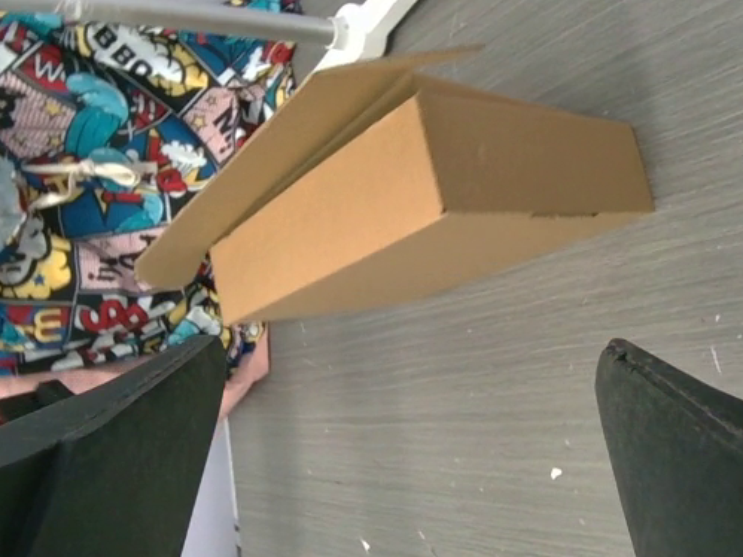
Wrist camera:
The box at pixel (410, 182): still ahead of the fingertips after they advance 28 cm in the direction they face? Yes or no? No
